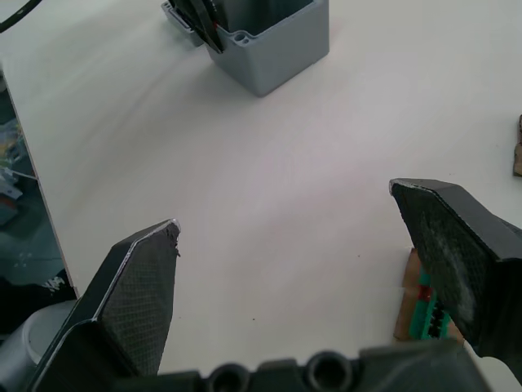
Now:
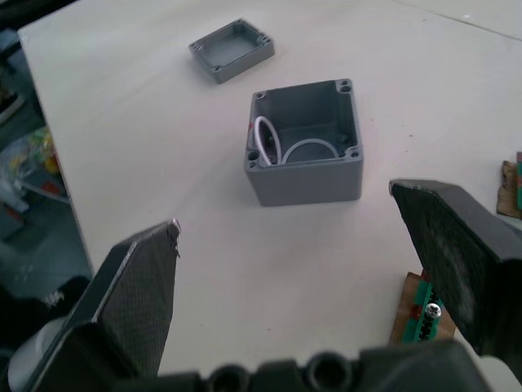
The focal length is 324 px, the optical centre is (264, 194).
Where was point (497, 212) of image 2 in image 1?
[514, 174]
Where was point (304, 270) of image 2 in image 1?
[296, 251]
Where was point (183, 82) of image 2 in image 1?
[157, 47]
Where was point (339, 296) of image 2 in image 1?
[336, 278]
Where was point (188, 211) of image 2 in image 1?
[165, 190]
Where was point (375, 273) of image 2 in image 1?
[376, 251]
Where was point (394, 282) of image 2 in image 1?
[398, 260]
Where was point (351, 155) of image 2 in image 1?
moved
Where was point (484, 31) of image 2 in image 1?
out of view
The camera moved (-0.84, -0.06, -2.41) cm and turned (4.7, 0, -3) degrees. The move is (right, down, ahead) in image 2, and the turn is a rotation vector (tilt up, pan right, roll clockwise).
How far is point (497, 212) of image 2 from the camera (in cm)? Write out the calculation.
Match in image 1: (514, 174)
Lens distortion: small
With the camera's turn undone = (514, 174) rotated by (-4.7, 0, 3) degrees = (514, 214)
Shift in x = 514 - 497 = 17 px
Pixels from centre = 514 - 264 = 250 px
Depth = (focal length * move right - pixels from centre * move ahead) / shift = (324 * (-0.84) - 250 * (-2.41)) / 17 = (-272.16 - (-602.5)) / 17 = 330.34 / 17 = 19.4 cm
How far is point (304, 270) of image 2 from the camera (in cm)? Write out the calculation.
Match in image 1: (296, 251)
Lens distortion: small
With the camera's turn undone = (296, 251) rotated by (-4.7, 0, 3) degrees = (293, 280)
Shift in x = 293 - 304 = -11 px
Pixels from centre = 293 - 264 = 29 px
Depth = (focal length * move right - pixels from centre * move ahead) / shift = (324 * (-0.84) - 29 * (-2.41)) / (-11) = (-272.16 - (-69.89)) / (-11) = -202.27 / (-11) = 18.4 cm
